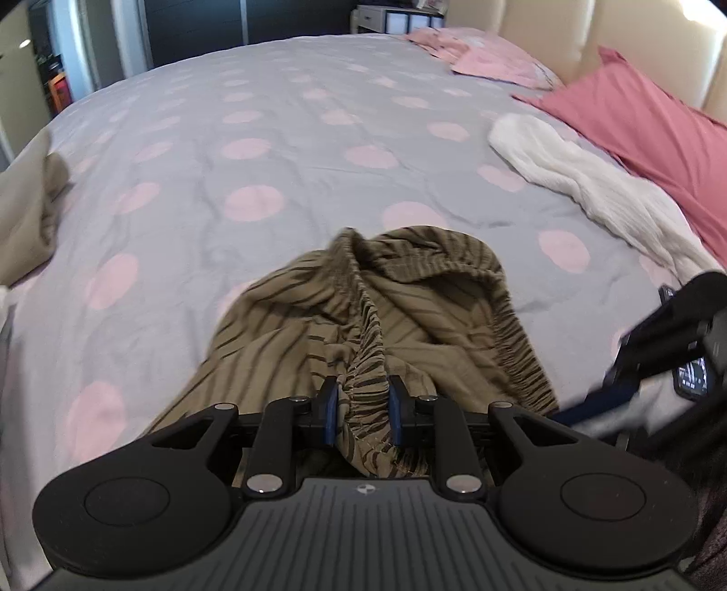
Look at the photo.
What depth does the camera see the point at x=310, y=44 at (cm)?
101.2

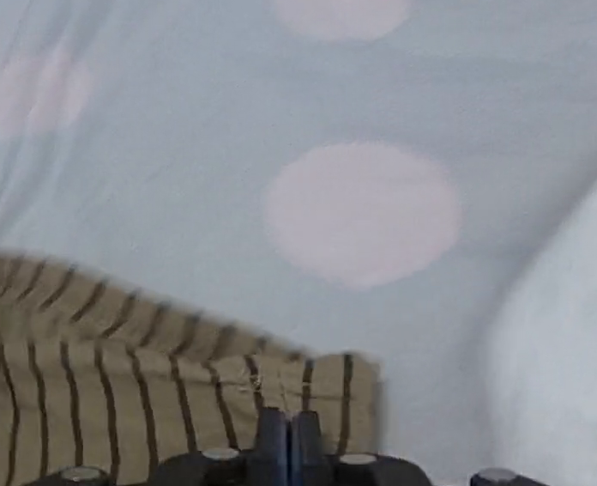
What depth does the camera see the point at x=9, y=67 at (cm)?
32.6

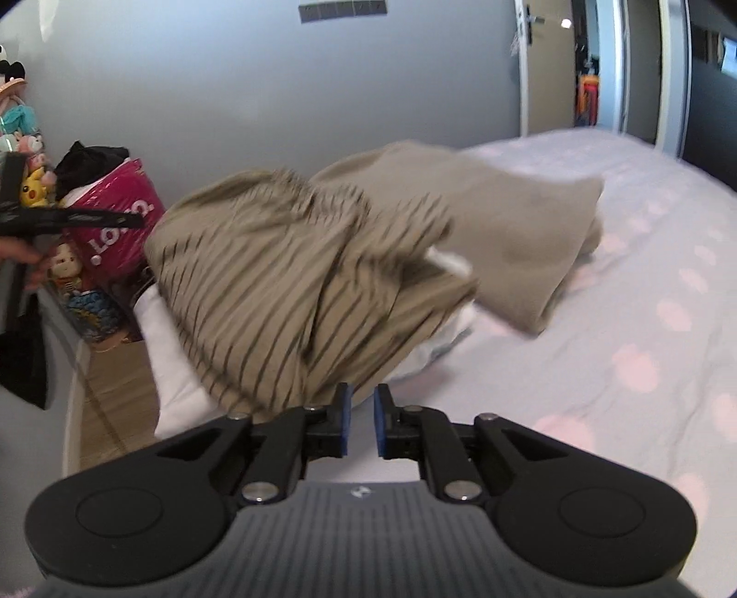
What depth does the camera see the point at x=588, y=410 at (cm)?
29.6

